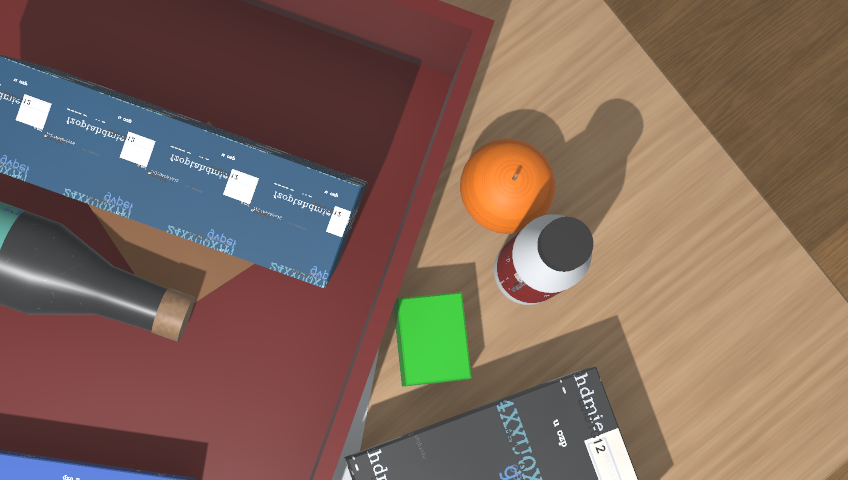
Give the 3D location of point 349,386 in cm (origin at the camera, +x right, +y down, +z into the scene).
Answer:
(-4.2, 8.3, 82.4)

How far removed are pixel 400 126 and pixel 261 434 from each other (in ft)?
0.726

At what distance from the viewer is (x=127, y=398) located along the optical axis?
928 mm

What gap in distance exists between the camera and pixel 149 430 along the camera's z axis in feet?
3.038

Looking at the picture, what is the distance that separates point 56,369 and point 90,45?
0.213 meters

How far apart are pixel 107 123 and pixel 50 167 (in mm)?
39

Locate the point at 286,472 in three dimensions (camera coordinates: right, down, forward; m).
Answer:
(-0.088, 0.149, 0.930)

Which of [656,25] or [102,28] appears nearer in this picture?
[102,28]

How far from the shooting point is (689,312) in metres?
0.968

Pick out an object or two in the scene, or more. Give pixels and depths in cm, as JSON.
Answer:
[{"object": "block", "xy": [432, 339], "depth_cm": 91.1}]

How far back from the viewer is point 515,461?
87.9cm

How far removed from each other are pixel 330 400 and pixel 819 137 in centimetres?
120.3

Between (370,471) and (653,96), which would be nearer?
(370,471)

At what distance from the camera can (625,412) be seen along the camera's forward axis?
95.6 cm

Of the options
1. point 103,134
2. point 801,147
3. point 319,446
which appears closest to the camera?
point 103,134

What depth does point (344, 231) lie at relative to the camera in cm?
79.3

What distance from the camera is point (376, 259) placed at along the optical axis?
952mm

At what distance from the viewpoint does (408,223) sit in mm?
839
